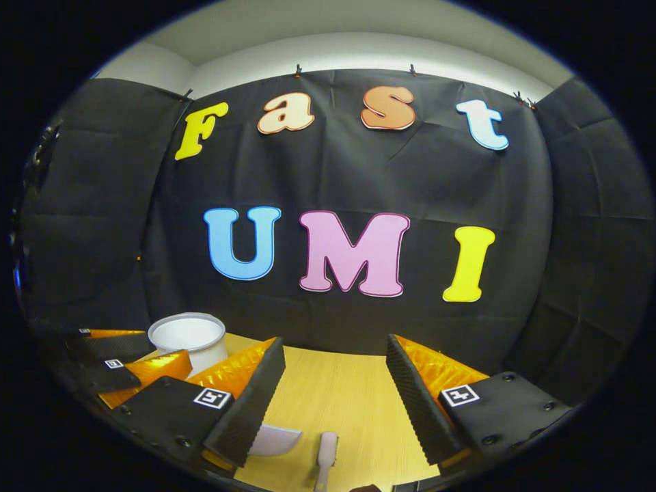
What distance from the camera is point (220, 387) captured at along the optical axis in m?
0.07

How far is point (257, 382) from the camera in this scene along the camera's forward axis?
8.7 cm

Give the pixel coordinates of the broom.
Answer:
(326,455)

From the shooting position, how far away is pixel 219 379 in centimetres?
7.9

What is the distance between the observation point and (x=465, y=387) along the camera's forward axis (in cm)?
5.8

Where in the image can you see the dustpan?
(276, 441)

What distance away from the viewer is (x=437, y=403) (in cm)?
5.7

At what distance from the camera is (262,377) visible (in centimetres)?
9.5

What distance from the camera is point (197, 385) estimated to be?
61mm

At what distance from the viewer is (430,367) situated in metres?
0.09

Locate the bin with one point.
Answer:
(188,337)
